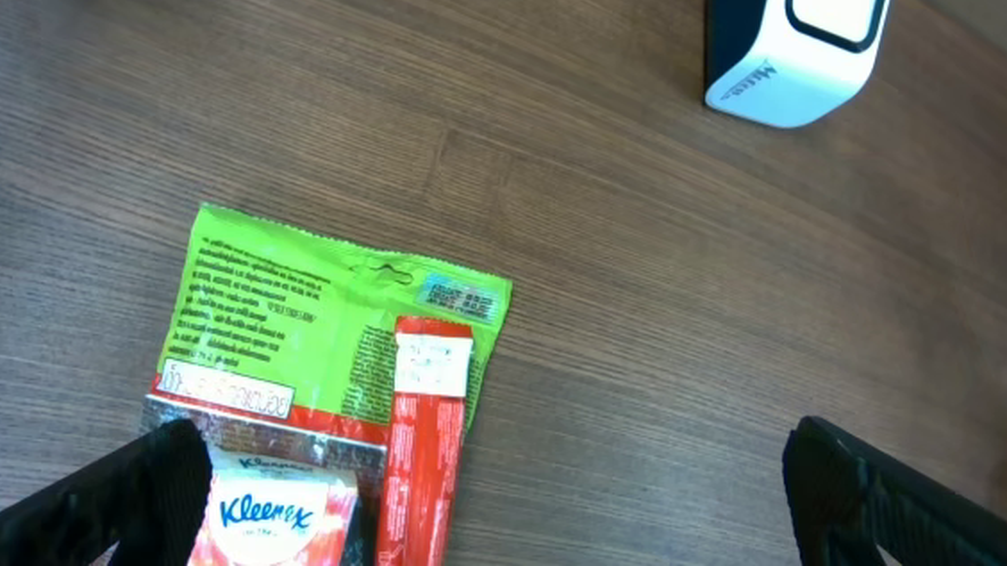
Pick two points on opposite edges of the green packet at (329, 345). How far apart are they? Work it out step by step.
Real span: about 7.7 cm
Edges: (309, 431), (354, 245)
Apparent span = sqrt((354 - 309)^2 + (431 - 245)^2) = 191 px
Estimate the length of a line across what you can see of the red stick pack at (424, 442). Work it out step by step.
Real span: about 2.8 cm
Edges: (390, 440), (459, 446)
Apparent span = sqrt((459 - 390)^2 + (446 - 440)^2) = 69 px
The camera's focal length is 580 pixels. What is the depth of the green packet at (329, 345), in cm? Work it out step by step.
Depth = focal length * real span / apparent span = 580 * 7.7 / 191 = 23.4 cm
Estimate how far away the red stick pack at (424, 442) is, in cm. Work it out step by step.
Depth = focal length * real span / apparent span = 580 * 2.8 / 69 = 23.5 cm
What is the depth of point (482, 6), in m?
0.32
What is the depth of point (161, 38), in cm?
25.4
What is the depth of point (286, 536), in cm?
18.7
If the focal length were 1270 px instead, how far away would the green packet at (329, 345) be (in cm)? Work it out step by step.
Depth = focal length * real span / apparent span = 1270 * 7.7 / 191 = 51.2 cm
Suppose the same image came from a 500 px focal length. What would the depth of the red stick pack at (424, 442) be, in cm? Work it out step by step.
Depth = focal length * real span / apparent span = 500 * 2.8 / 69 = 20.3 cm
